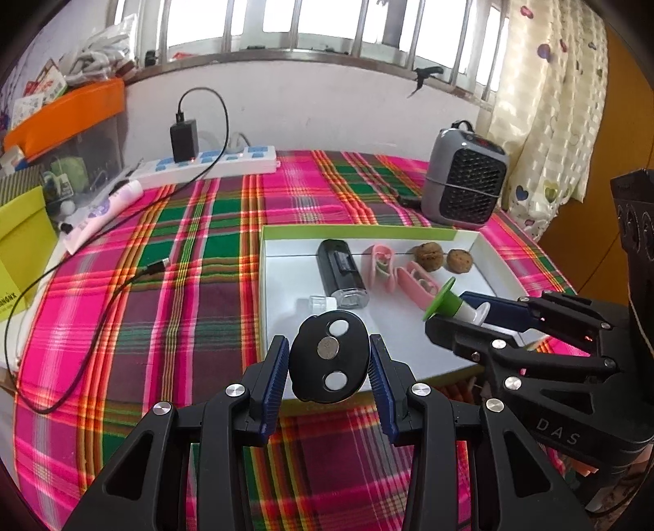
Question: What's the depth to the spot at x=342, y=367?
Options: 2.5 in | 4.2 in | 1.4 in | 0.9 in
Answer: 4.2 in

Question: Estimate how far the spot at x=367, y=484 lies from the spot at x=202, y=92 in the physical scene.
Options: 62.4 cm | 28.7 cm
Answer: 62.4 cm

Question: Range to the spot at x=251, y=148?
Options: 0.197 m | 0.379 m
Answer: 0.379 m

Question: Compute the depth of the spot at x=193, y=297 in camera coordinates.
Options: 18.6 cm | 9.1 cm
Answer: 18.6 cm

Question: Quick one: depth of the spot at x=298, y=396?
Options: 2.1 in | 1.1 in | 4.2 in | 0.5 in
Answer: 4.2 in

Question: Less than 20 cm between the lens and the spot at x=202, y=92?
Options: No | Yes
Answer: No

